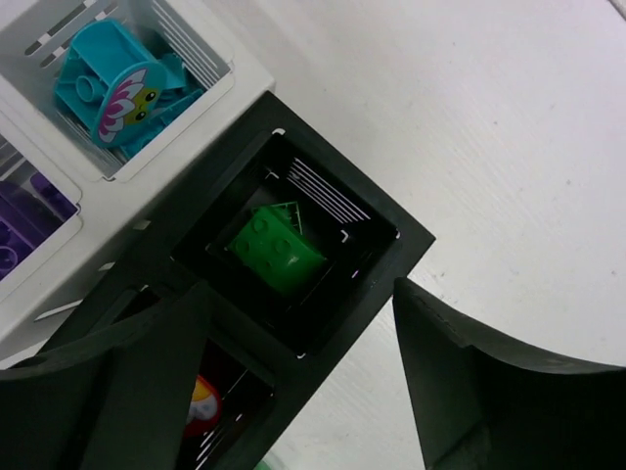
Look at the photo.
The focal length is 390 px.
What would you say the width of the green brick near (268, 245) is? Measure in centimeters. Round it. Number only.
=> 5
